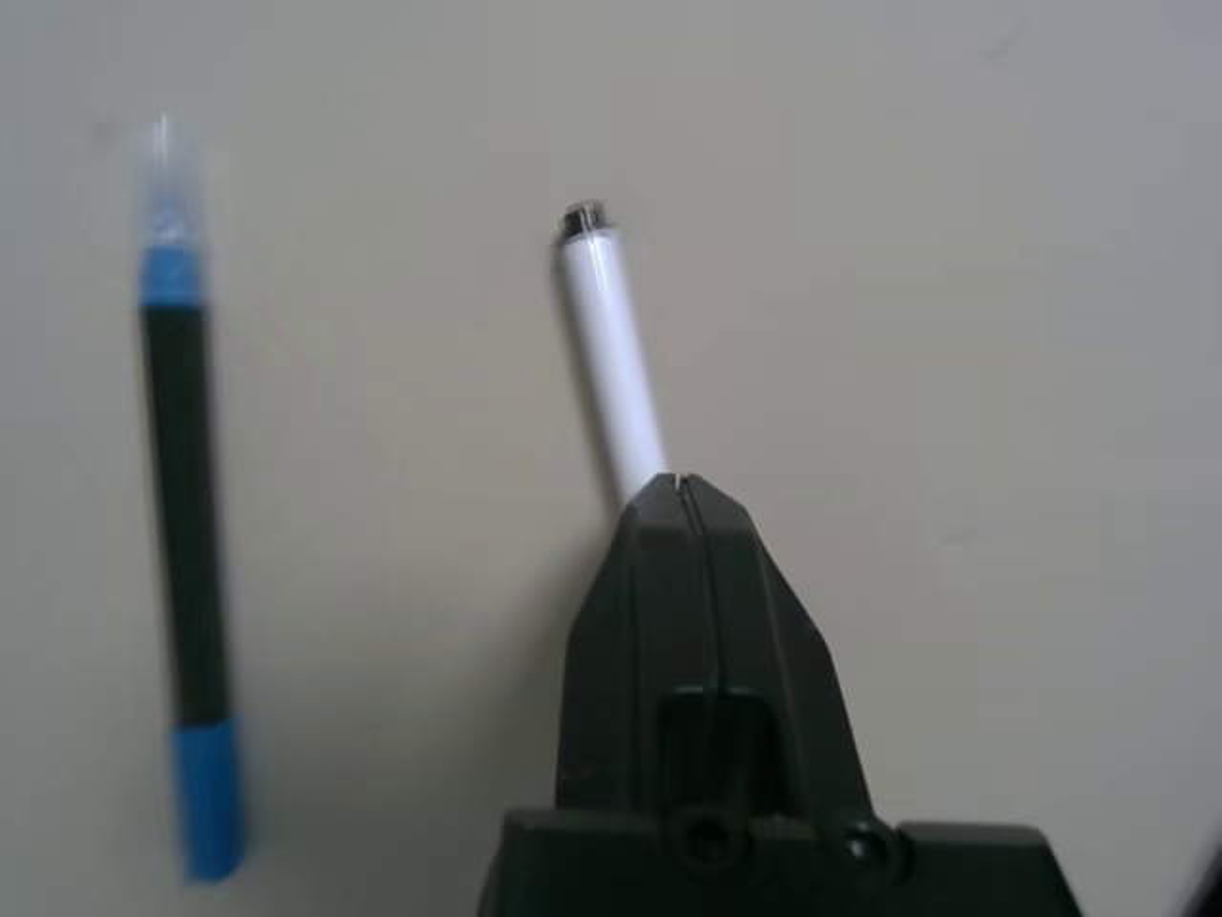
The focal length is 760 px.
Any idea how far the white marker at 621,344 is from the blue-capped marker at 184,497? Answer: 10.4 cm
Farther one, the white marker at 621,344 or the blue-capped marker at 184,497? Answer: The blue-capped marker
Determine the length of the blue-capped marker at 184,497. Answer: 17.0 cm
